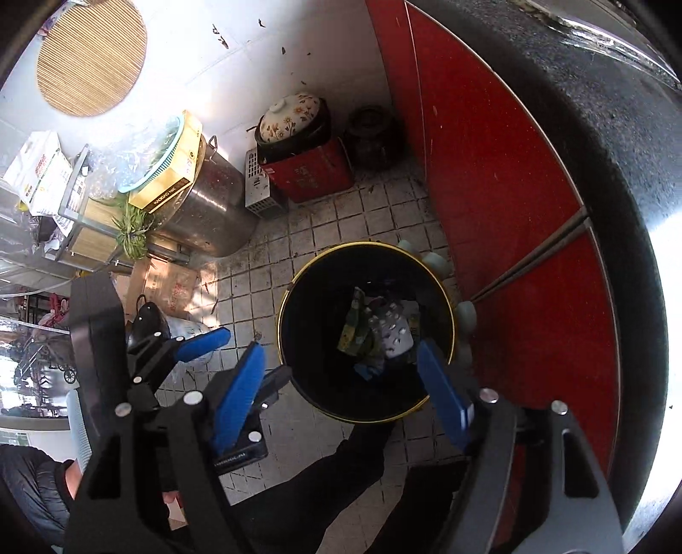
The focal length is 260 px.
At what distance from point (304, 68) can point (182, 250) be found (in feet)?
3.127

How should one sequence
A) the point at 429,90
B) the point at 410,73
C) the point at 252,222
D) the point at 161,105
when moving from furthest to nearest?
the point at 252,222 > the point at 161,105 > the point at 410,73 > the point at 429,90

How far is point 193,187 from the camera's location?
68.8 centimetres

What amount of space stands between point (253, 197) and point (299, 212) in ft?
0.633

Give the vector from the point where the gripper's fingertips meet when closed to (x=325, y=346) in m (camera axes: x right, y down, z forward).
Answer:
(-0.034, 0.091, 0.354)

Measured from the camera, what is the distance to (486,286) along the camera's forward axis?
399 millimetres

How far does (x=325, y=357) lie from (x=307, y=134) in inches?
24.27

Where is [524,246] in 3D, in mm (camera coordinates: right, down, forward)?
(186, -34, 220)

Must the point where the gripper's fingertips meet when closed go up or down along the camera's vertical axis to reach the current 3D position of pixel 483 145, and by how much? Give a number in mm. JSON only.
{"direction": "up", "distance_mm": 191}

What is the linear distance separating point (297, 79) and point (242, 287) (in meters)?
0.817

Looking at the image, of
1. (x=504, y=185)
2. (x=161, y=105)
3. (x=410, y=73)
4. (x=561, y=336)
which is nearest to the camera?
(x=561, y=336)

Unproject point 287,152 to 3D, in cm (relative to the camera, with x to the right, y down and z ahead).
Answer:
(-17.2, -38.8, 72.4)

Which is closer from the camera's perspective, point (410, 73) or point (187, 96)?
point (410, 73)

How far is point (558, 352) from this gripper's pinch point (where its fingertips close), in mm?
203

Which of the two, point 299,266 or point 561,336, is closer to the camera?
point 561,336

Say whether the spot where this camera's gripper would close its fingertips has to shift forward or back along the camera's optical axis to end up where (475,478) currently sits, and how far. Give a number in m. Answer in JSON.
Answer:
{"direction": "back", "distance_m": 0.085}

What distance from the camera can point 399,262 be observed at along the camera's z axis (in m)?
0.366

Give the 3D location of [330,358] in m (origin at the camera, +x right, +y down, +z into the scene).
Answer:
(-0.024, 0.150, 0.483)

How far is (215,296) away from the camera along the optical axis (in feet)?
3.418

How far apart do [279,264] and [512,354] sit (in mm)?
840

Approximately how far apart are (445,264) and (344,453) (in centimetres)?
53.0

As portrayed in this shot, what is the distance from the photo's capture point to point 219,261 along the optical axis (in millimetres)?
1074

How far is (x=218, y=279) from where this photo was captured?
3.458ft

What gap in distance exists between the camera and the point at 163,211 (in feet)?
2.311

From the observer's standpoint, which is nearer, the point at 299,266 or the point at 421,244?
the point at 421,244

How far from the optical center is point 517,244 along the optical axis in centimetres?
23.7

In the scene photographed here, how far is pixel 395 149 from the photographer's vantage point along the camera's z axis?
31.45 inches
